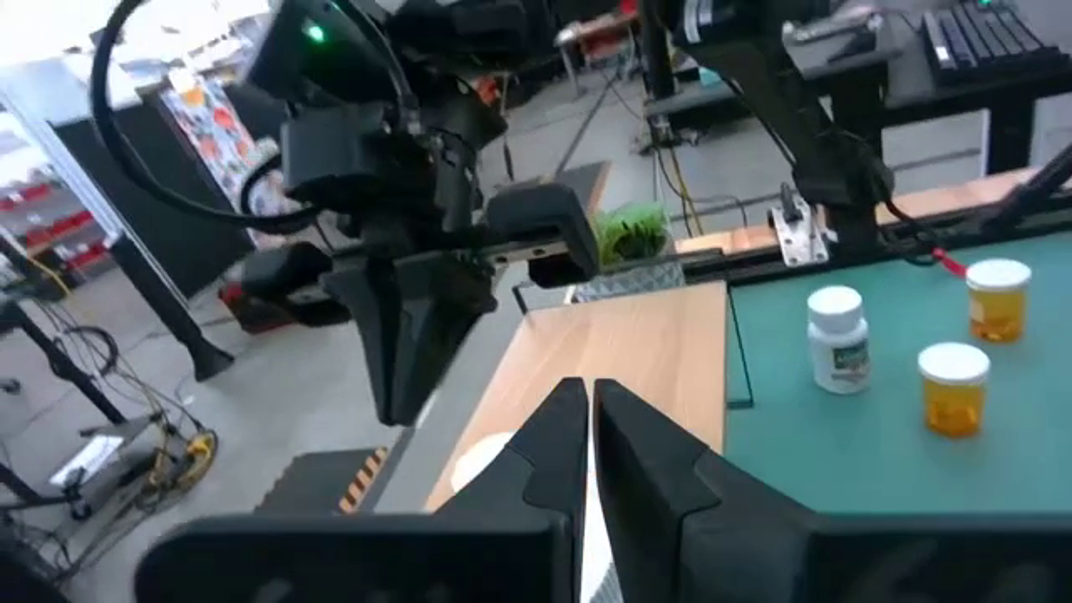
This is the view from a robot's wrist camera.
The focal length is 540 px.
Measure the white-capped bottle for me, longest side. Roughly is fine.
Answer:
Approximately 10 cm.
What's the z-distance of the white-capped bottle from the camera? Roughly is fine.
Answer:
Its depth is about 49 cm.
